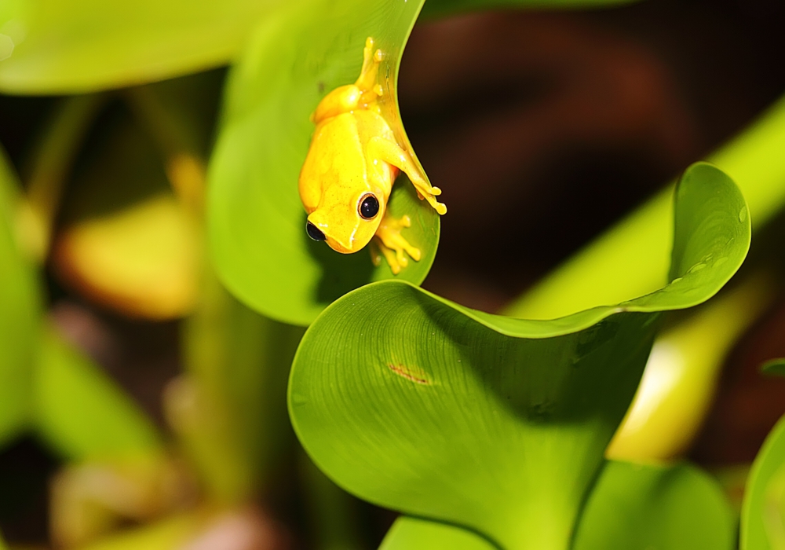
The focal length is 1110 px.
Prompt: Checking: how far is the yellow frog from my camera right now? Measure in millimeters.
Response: 130

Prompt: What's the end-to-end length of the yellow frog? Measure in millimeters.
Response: 26

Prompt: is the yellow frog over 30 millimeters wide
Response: no

